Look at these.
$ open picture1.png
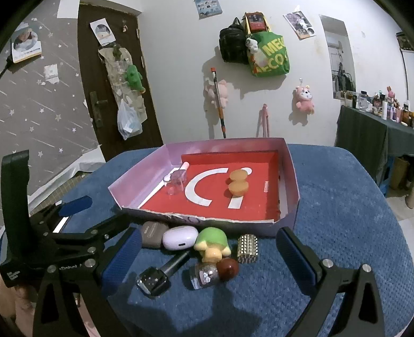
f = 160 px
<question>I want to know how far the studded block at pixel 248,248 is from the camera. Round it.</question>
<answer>approx. 0.17 meters</answer>
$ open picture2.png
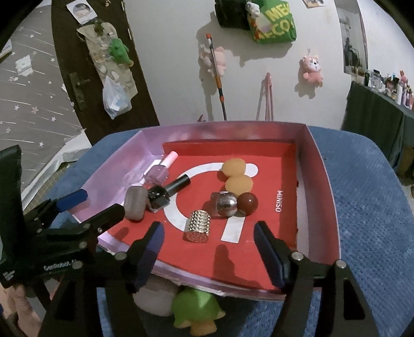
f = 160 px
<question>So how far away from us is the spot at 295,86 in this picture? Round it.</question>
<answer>approx. 1.06 meters</answer>
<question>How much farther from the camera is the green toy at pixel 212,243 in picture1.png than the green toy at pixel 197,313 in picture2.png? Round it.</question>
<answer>0.09 meters</answer>
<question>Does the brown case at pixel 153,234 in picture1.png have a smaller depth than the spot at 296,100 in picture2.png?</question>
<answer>yes</answer>
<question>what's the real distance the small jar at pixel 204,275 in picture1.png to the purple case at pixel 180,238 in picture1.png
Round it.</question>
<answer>approx. 0.06 meters</answer>
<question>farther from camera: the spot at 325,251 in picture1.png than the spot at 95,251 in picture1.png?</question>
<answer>yes</answer>
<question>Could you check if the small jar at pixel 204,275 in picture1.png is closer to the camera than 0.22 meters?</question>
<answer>yes</answer>
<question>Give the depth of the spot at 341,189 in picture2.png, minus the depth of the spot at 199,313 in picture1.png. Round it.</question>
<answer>0.06 meters</answer>
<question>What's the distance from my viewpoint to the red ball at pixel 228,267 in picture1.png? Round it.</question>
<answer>approx. 0.15 meters</answer>
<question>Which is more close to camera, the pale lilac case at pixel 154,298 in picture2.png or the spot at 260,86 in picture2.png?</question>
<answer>the pale lilac case at pixel 154,298 in picture2.png</answer>
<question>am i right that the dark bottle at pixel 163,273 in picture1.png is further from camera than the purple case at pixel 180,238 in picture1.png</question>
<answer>no</answer>
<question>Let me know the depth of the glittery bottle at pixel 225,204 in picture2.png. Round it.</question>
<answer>approx. 0.19 meters</answer>
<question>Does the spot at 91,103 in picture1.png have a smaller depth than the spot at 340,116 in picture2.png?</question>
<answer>yes</answer>
